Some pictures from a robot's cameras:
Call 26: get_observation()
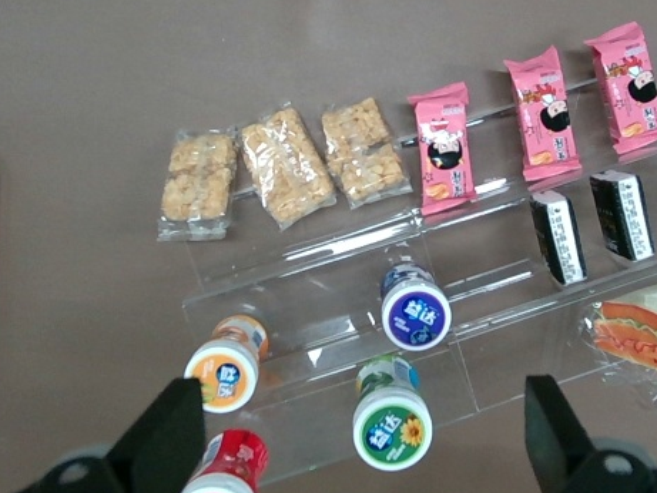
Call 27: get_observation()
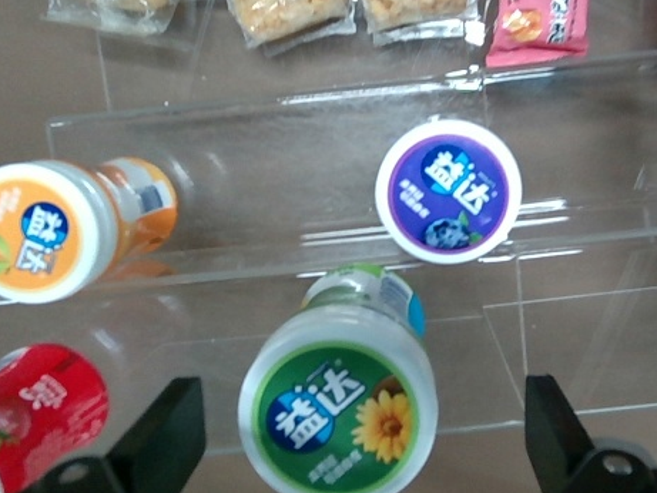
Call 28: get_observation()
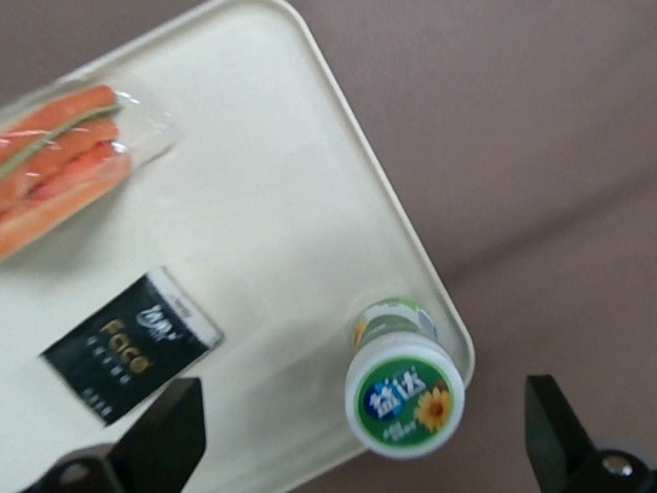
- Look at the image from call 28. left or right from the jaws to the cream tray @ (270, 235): left
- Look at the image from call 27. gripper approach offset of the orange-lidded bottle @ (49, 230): 5.6 centimetres
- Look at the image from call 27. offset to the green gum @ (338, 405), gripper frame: 0.8 centimetres to the left, 0.3 centimetres down and 0.7 centimetres back
